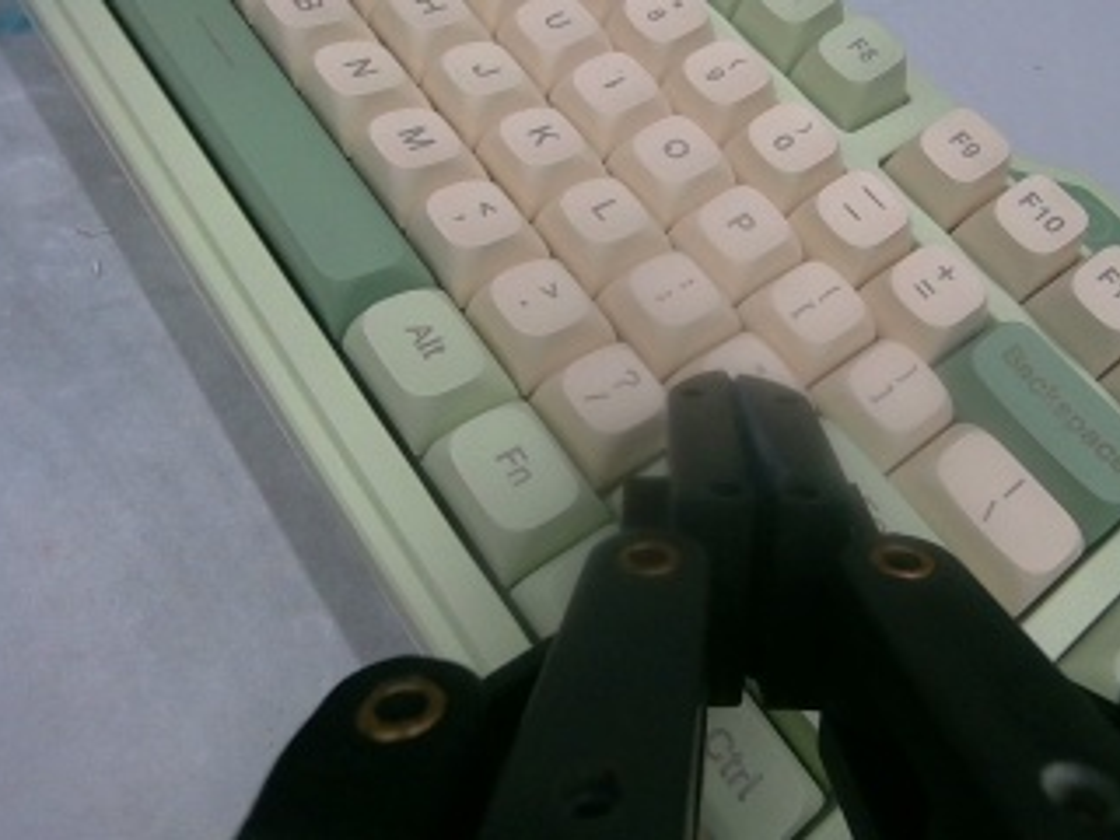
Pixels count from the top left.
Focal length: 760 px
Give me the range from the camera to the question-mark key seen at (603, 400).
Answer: around 11.0 centimeters
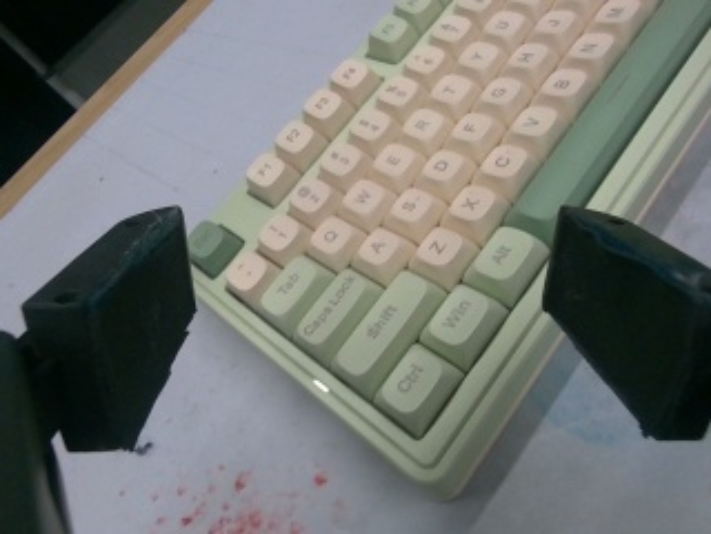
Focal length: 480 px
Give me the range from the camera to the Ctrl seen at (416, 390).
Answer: around 13.6 centimeters
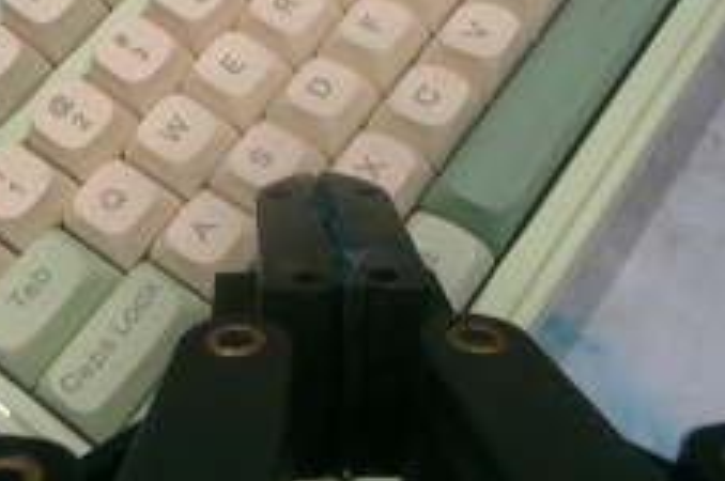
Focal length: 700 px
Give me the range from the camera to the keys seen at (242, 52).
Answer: around 14.5 centimeters
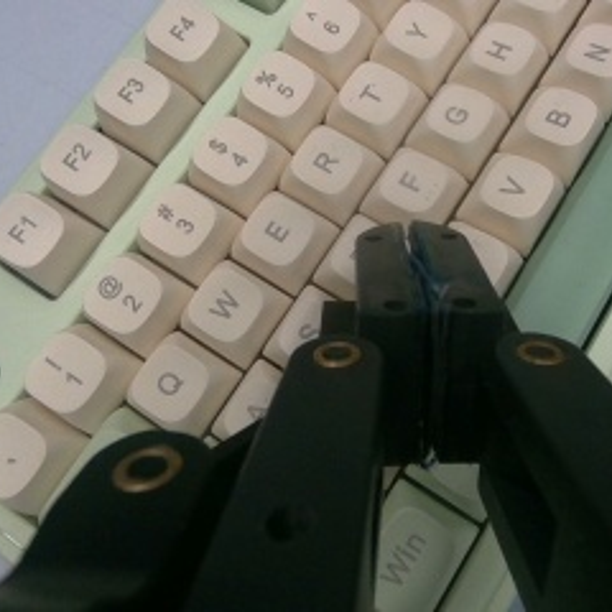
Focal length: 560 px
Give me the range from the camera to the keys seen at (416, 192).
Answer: around 11.6 centimeters
